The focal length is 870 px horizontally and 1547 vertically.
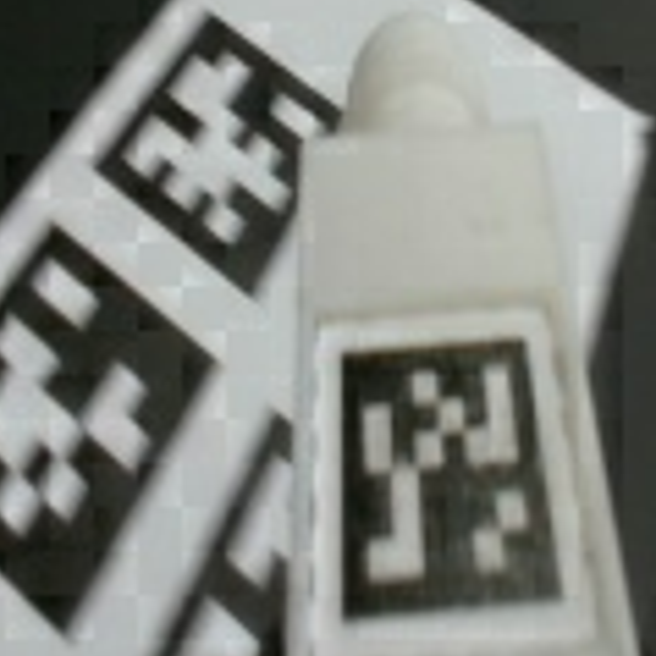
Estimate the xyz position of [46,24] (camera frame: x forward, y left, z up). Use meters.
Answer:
(0.246, 0.076, 0.047)

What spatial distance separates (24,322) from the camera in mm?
205

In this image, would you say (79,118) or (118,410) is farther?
(79,118)

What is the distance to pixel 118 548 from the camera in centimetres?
18.3

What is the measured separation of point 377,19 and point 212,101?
53mm

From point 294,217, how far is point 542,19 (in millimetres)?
94

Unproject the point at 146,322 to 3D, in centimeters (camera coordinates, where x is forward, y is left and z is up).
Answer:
(20.7, 4.2, 0.1)

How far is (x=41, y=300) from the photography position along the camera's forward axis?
20.8 cm

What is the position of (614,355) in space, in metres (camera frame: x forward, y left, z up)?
(0.212, -0.072, -0.004)

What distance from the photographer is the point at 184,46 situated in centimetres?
24.7

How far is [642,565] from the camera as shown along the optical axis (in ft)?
0.620

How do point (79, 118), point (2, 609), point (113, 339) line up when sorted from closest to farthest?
point (2, 609)
point (113, 339)
point (79, 118)

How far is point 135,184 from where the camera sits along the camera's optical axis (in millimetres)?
224

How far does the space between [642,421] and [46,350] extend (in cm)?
13.8

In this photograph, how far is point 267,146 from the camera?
23.3 centimetres

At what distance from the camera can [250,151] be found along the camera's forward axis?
23.1cm

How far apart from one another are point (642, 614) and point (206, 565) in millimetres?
93

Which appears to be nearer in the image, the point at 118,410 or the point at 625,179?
the point at 118,410

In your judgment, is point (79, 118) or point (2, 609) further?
point (79, 118)

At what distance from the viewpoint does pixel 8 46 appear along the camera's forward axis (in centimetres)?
24.2

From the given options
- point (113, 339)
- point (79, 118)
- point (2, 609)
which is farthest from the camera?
point (79, 118)

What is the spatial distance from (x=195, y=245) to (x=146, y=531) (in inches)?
1.89

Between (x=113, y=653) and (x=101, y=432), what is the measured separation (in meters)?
0.031
